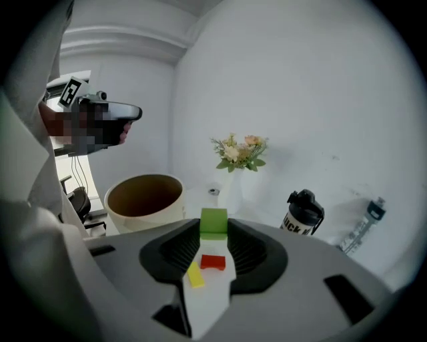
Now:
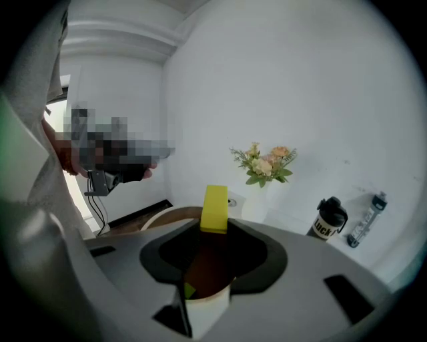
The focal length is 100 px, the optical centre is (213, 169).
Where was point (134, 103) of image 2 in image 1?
[145, 100]
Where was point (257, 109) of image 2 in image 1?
[243, 105]
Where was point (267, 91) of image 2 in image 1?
[252, 88]
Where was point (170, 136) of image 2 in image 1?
[175, 131]
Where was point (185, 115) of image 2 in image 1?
[188, 112]
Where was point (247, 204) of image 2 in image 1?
[222, 190]
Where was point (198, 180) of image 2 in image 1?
[193, 172]
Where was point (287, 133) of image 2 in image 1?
[269, 126]
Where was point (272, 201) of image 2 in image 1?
[254, 195]
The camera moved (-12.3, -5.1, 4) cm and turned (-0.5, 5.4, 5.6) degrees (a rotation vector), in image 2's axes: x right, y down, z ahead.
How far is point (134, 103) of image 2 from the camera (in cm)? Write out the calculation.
Match in image 1: (145, 100)
Lens distortion: too large to triangulate
Estimated depth ~ 81.0 cm
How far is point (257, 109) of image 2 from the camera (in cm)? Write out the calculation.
Match in image 1: (243, 105)
Lens distortion: too large to triangulate
Estimated depth ~ 38.9 cm
